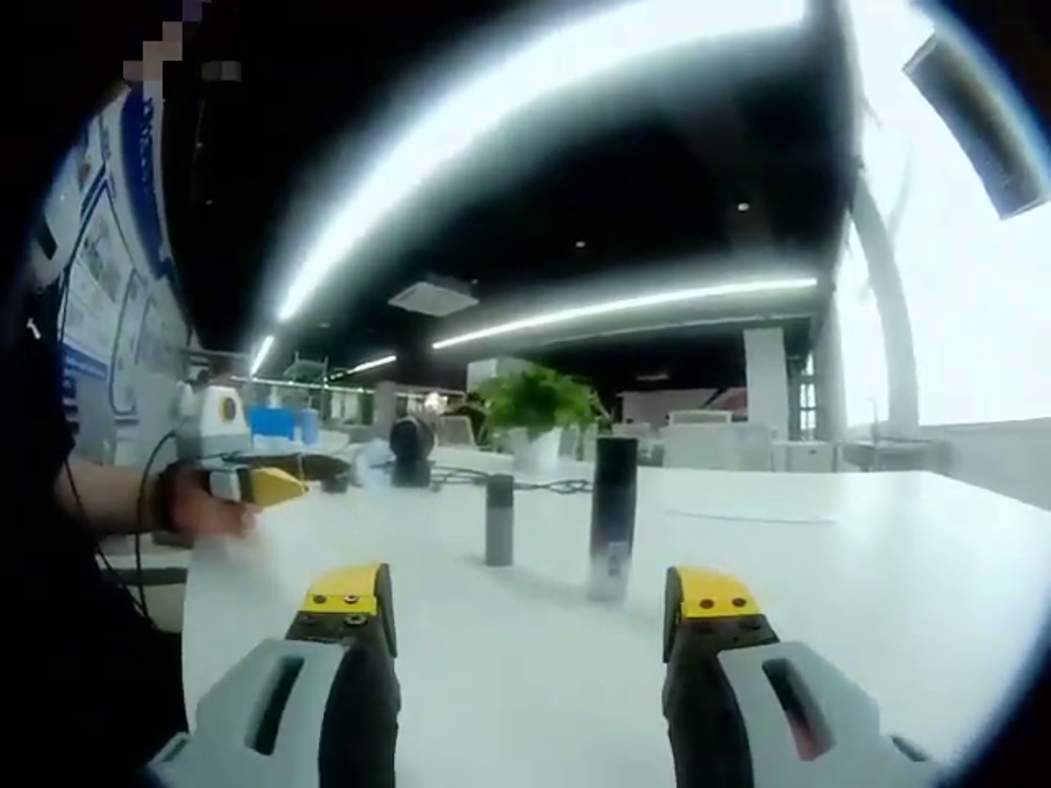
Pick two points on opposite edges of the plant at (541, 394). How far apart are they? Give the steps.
Real size ≈ 18.3 cm
Edges: (535, 366), (549, 430)
Size in the image = √((549 - 535)² + (430 - 366)²) = 66 px
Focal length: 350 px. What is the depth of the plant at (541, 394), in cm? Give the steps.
Depth = focal length · real size / size in the image = 350 · 18.3 / 66 = 97.0 cm
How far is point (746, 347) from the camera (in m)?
4.468
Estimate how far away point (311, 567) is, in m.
0.221
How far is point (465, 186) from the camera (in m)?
2.256
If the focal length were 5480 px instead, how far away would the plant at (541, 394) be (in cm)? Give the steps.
Depth = focal length · real size / size in the image = 5480 · 18.3 / 66 = 1519.5 cm
